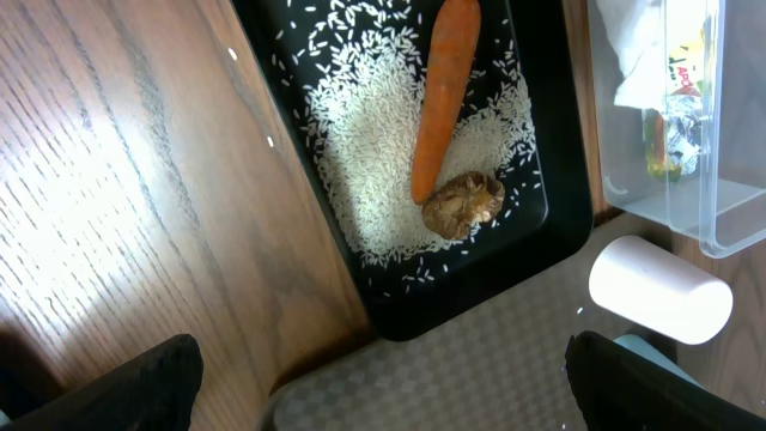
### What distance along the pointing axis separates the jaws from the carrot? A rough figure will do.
192 mm.

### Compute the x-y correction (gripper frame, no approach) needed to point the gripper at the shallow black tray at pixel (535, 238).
Right 127 mm and down 89 mm.

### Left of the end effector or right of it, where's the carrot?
Right.

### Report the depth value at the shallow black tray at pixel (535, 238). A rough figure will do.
329 mm.

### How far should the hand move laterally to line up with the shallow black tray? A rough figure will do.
Right 127 mm.

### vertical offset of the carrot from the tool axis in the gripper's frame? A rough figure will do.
Up 76 mm.

